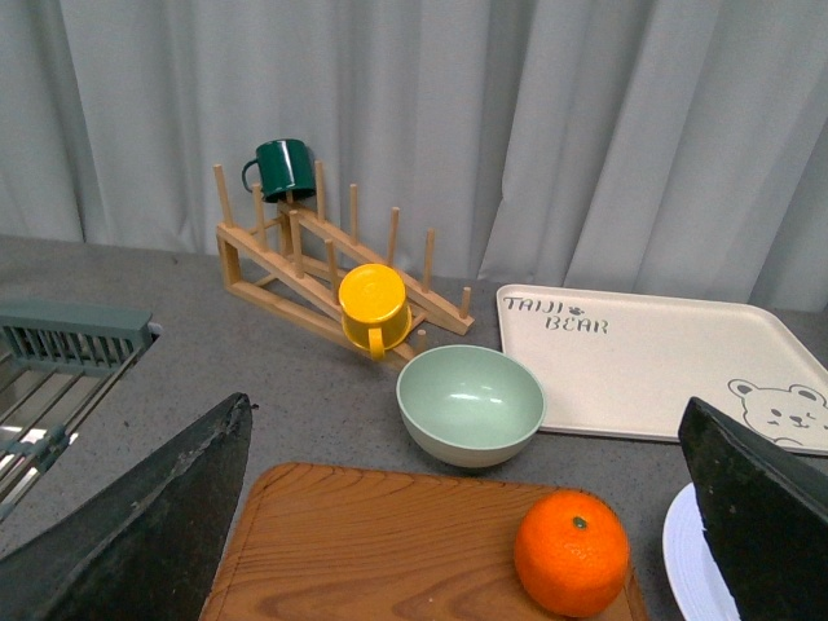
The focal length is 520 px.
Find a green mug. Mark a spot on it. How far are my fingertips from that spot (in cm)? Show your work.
Where the fingertips would meet: at (465, 412), depth ≈ 10.2 cm
Green mug: at (286, 168), depth ≈ 67.3 cm
Ahead = object depth - fingertip depth = 67.3 - 10.2 = 57.1 cm
Right of the fingertips ≈ -17.6 cm
Down from the fingertips ≈ -21.4 cm
Straight-line distance = √(ahead² + right² + down²) = √(57.1² + (-17.6)² + (-21.4)²) = 63.5 cm
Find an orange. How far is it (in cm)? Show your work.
Position in the image: (571, 542)
Edge pixels: (517, 539), (626, 566)
Size in pixels = √((626 - 517)² + (566 - 539)²) = 112 px
Actual size ≈ 7.0 cm
Depth = focal length · actual size / size in pixels = 520 · 7.0 / 112 = 32.5 cm
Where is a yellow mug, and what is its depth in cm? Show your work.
Position in the image: (371, 290)
Edge pixels: (370, 265), (380, 359)
Size in pixels = √((380 - 370)² + (359 - 265)²) = 95 px
Actual size ≈ 9.5 cm
Depth = focal length · actual size / size in pixels = 520 · 9.5 / 95 = 52.0 cm
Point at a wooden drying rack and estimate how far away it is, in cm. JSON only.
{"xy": [234, 245], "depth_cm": 63.5}
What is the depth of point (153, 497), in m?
0.070
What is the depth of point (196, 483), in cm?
7.7
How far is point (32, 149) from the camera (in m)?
0.713
